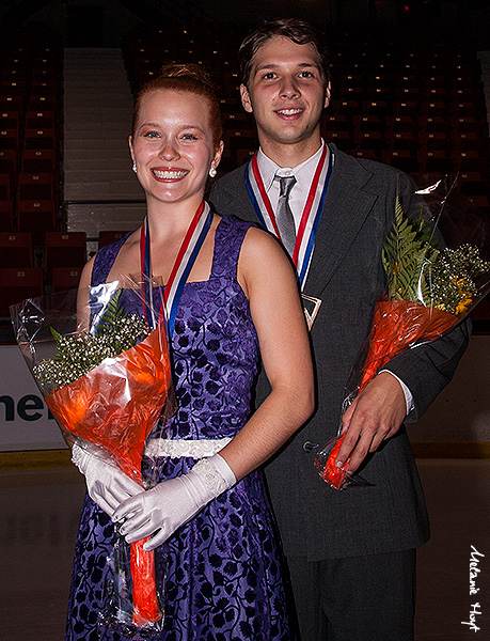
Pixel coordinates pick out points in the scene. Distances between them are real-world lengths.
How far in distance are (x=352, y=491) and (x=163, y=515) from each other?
23.2 inches

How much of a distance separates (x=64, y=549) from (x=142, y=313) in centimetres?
277

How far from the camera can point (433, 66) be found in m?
10.9

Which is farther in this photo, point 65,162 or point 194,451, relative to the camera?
point 65,162

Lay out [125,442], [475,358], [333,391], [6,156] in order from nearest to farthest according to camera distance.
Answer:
1. [125,442]
2. [333,391]
3. [475,358]
4. [6,156]

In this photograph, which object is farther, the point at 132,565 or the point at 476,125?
the point at 476,125

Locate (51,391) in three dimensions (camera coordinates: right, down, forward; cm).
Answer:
(-34, 13, 127)

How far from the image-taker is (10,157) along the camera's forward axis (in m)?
8.16

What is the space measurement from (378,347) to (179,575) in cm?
62

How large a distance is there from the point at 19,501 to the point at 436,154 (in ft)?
20.5

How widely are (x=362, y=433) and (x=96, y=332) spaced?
0.57 meters

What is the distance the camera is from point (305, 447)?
5.63 ft

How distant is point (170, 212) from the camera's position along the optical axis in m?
1.58

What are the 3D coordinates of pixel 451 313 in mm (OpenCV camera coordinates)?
(428, -14, 1500)

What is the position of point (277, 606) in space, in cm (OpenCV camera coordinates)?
(6, 56, 142)

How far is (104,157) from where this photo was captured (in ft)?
31.1

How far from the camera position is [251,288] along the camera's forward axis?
1.44m

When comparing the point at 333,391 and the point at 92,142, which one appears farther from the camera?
the point at 92,142

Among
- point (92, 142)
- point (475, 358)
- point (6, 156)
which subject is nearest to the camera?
point (475, 358)

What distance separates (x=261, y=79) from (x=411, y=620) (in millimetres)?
1386

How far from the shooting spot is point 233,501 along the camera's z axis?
1.43 m

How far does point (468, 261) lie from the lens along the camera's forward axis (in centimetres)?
153

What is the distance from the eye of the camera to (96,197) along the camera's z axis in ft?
28.7
